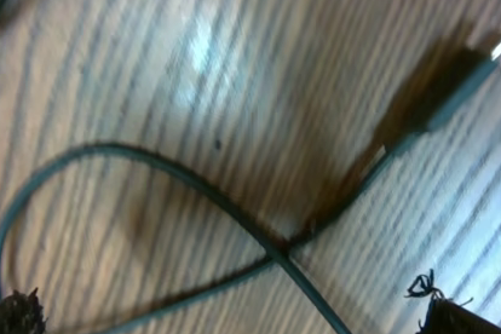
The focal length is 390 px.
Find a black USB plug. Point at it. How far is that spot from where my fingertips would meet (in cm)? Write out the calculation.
Where the fingertips would meet: pixel (234, 318), depth ≈ 9.5 cm
Black USB plug: pixel (458, 82), depth ≈ 11.0 cm
Forward = object depth − fingertip depth = 11.0 − 9.5 = 1.5 cm
Right of the fingertips ≈ 6.3 cm
Down from the fingertips ≈ -6.0 cm
Distance = √(forward² + right² + down²) = √(1.5² + 6.3² + (-6.0)²) = 8.8 cm
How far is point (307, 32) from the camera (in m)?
0.113
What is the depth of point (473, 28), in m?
0.107
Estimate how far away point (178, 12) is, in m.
0.117
